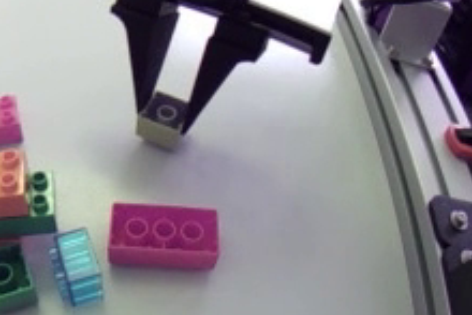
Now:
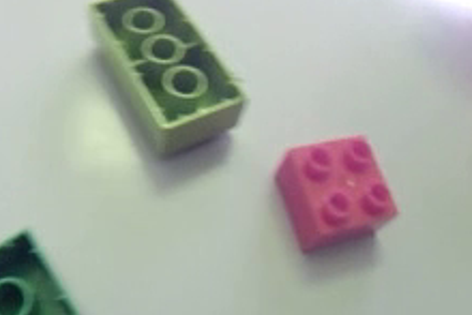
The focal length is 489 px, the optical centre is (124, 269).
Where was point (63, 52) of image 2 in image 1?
out of view
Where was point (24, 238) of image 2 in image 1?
out of view
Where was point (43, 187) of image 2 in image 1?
out of view
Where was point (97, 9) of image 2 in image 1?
out of view
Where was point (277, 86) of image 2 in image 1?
out of view
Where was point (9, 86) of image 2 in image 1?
out of view
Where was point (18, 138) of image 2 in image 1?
out of view
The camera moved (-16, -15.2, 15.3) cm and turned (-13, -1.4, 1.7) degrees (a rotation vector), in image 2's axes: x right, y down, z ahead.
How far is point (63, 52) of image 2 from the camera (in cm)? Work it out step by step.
Match in image 1: out of view, so can't triangulate
Depth: about 18.1 cm
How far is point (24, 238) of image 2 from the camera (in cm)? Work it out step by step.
Match in image 1: out of view, so can't triangulate
Depth: about 13.9 cm
